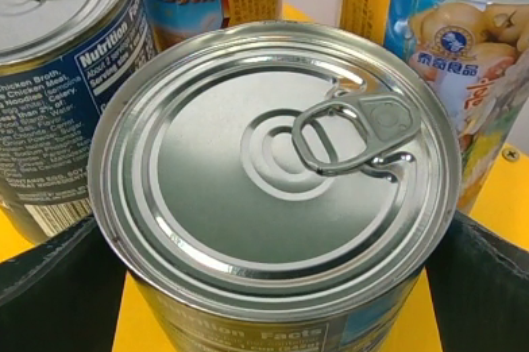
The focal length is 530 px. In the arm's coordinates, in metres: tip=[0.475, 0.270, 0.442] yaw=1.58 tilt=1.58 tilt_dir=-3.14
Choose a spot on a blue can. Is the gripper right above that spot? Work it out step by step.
Blue can: at (277, 184)
Where the gripper would land: (276, 217)
Error right in the image ≈ 0.001 m
Error up in the image ≈ -0.012 m (measured parallel to the ground, though from here the point appears above the landing spot)
Image right, in the arm's axes = (cos(yaw), sin(yaw)) = (cos(1.58), sin(1.58)) = (-0.009, 1.000)
Image up, in the arm's axes = (-sin(yaw), cos(yaw)) = (-1.000, -0.009)
Move = error right * image right + error up * image up = 0.001 * (-0.009, 1.000) + (-0.012) * (-1.000, -0.009) = (0.012, 0.001) m
Goal = tip + move = (0.475, 0.270) + (0.012, 0.001) = (0.487, 0.271) m
Length of the move = sqrt(0.012^2 + 0.001^2) = 0.012 m
Lined up (within 0.02 m)? 0.012 < 0.02, so yes
